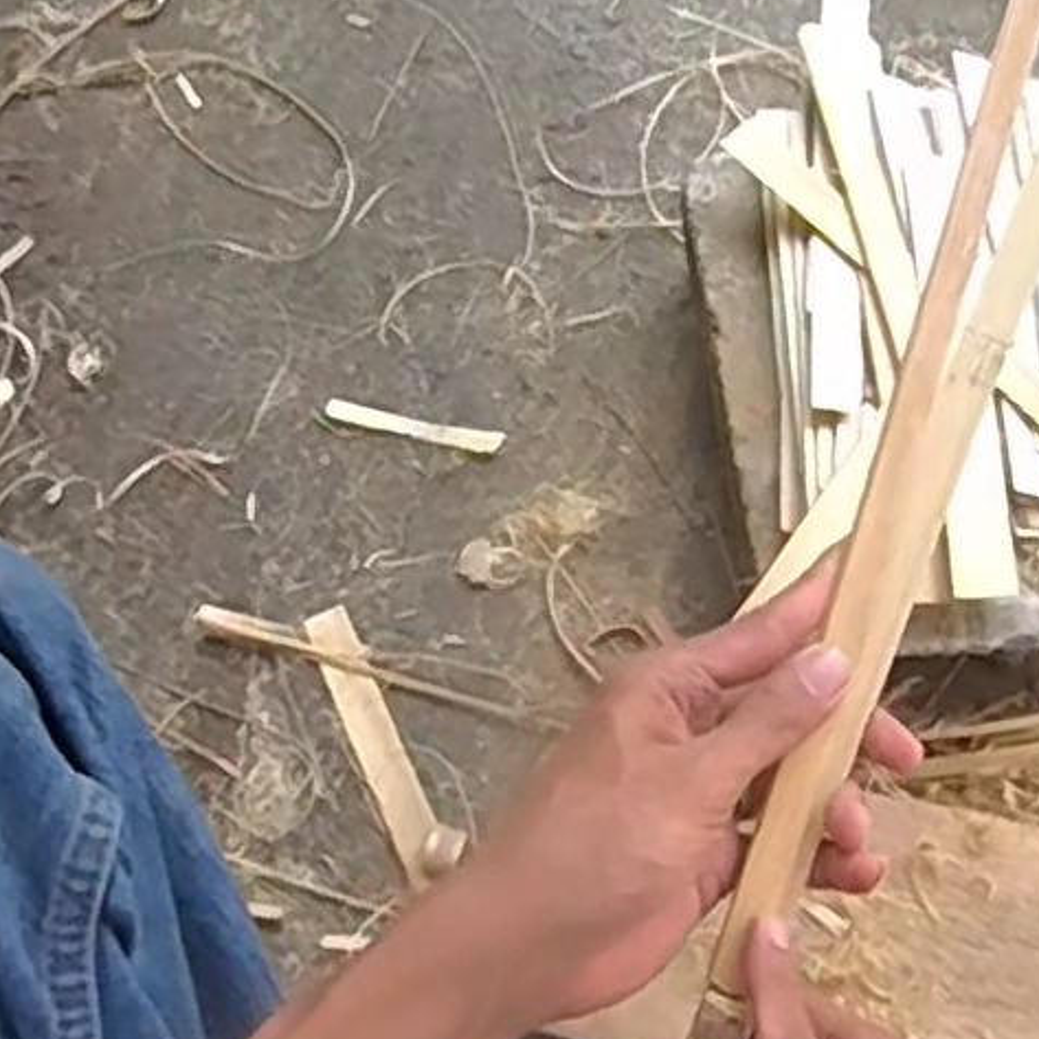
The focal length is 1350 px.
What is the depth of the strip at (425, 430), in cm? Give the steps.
Edge pixels: (324, 411), (502, 447)
Real size: about 10.3 cm
Size in pixels = sqrt((502 - 324)^2 + (447 - 411)^2) = 182 px
Distance = focal length * real size / size in pixels = 1350 * 10.3 / 182 = 76.4 cm
